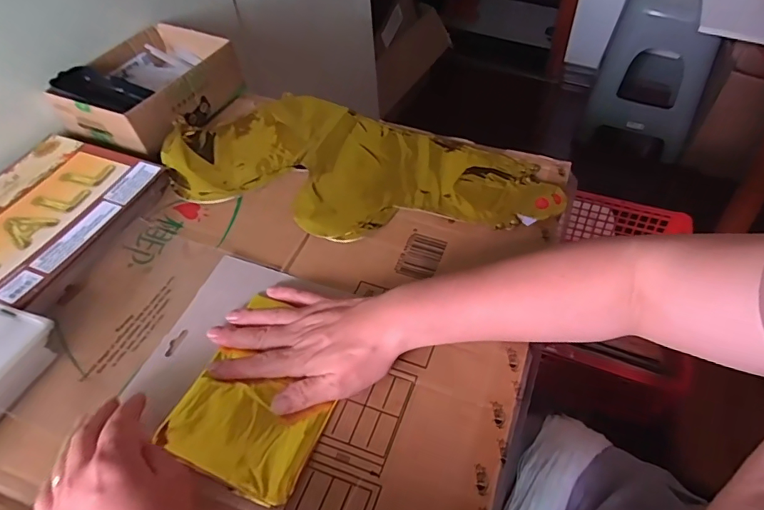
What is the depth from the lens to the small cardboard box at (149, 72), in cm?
61.2
